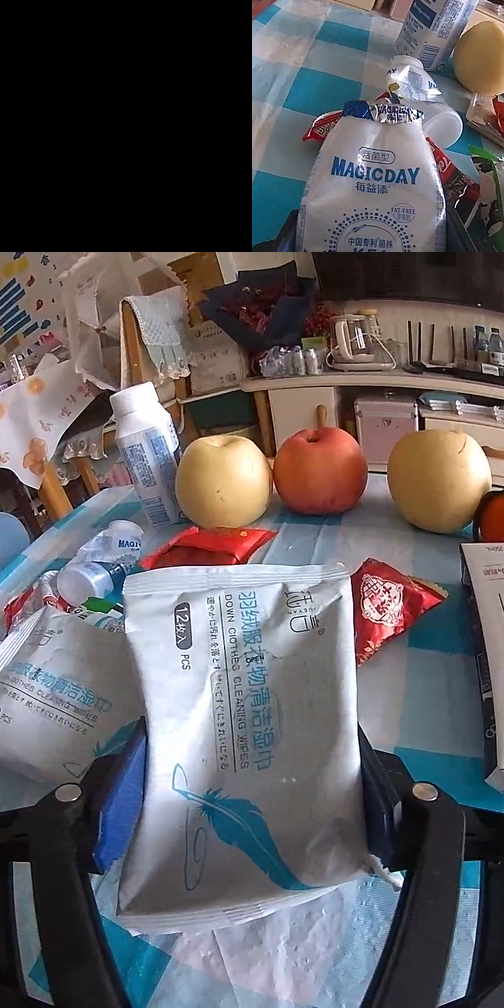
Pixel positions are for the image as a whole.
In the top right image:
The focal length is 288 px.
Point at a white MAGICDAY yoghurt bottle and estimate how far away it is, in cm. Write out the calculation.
Pixel: (370, 208)
Opposite edges: (298, 213), (443, 222)
Span in pixels = √((443 - 298)² + (222 - 213)²) = 145 px
True span ≈ 5.4 cm
Distance = focal length × true span / span in pixels = 288 × 5.4 / 145 = 10.7 cm
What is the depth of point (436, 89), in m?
0.249
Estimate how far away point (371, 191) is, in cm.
10.4
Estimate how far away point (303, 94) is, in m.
0.213
